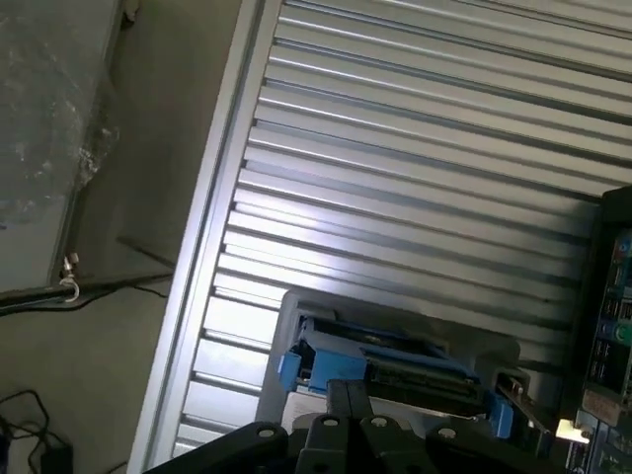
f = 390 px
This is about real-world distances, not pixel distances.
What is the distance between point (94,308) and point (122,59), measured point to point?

approximately 79.7 centimeters

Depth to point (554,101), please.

approximately 35.4 centimeters

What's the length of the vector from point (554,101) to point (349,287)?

approximately 25.6 centimeters

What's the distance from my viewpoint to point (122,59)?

approximately 123.6 centimeters

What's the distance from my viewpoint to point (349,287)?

approximately 35.0 centimeters

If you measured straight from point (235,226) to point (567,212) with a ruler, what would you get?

approximately 30.2 centimeters

